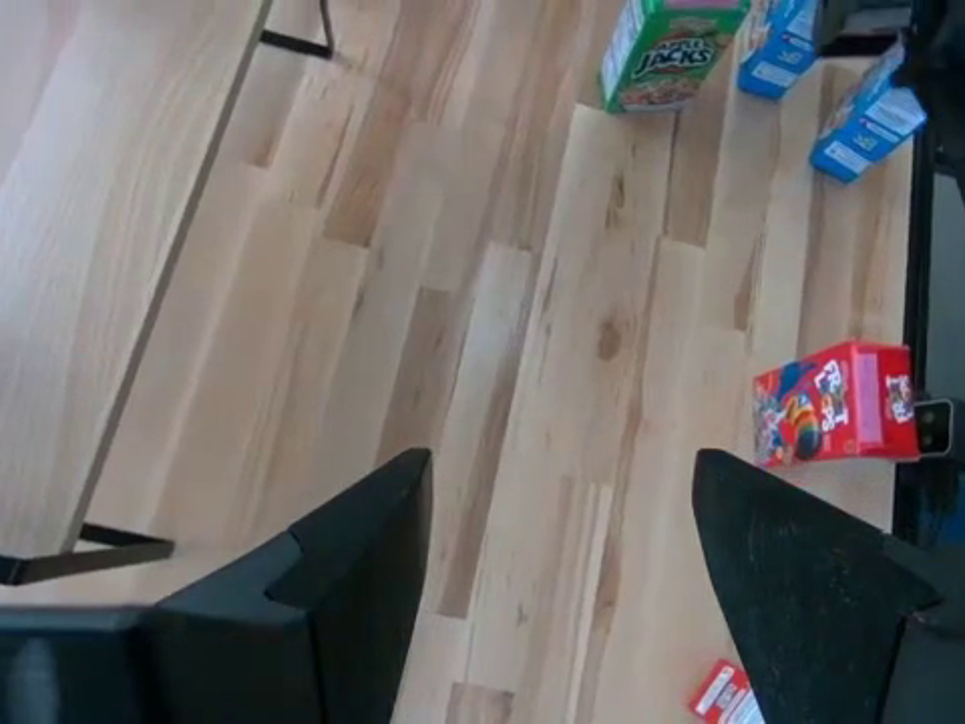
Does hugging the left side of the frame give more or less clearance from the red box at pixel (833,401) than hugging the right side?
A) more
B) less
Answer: A
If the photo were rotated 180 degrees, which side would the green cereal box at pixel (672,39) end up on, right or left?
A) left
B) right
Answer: A
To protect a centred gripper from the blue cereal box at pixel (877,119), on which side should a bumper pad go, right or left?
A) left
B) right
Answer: B
